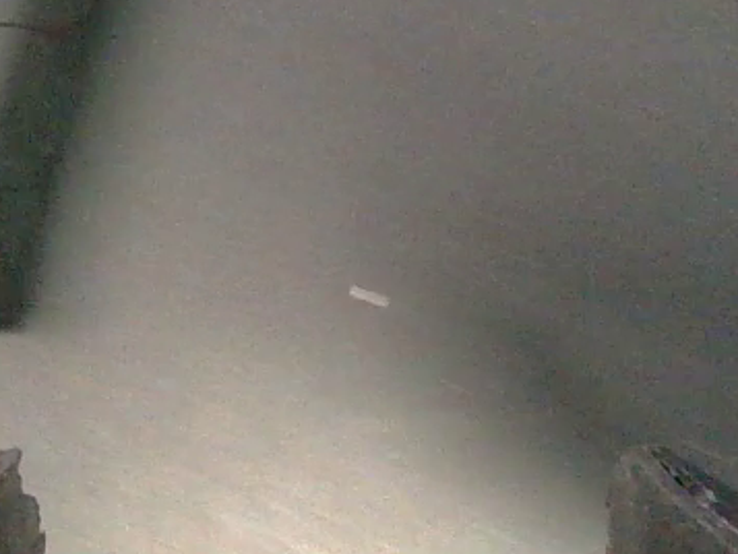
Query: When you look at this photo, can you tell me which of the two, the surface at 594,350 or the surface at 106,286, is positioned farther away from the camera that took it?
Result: The surface at 106,286.
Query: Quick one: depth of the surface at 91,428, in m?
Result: Roughly 0.20 m.
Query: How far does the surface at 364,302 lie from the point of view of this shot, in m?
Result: Roughly 0.19 m.
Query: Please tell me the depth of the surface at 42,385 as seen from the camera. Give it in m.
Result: Roughly 0.21 m.
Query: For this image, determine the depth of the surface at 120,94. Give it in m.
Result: Roughly 0.21 m.
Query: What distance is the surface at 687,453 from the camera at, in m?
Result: Roughly 0.17 m.
